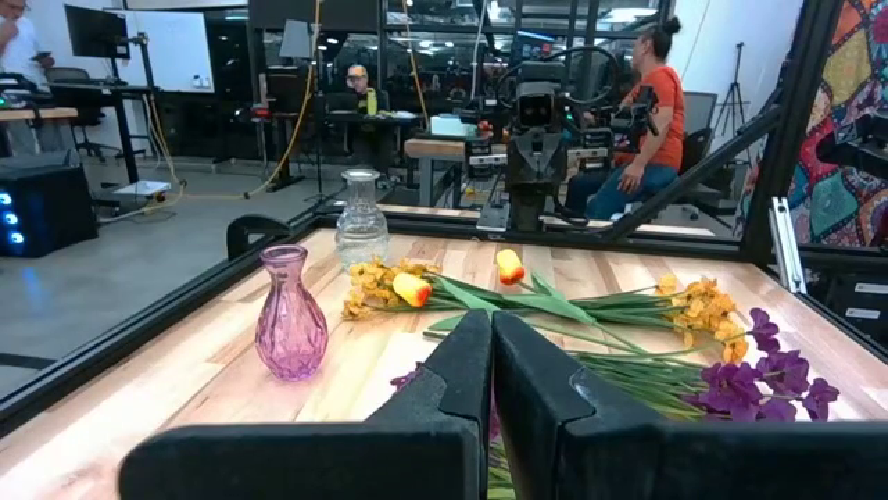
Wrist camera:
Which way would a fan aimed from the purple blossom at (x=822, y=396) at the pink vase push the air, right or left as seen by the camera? left
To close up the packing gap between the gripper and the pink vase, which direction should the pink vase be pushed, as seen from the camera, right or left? right
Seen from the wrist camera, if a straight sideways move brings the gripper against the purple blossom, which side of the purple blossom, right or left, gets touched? left
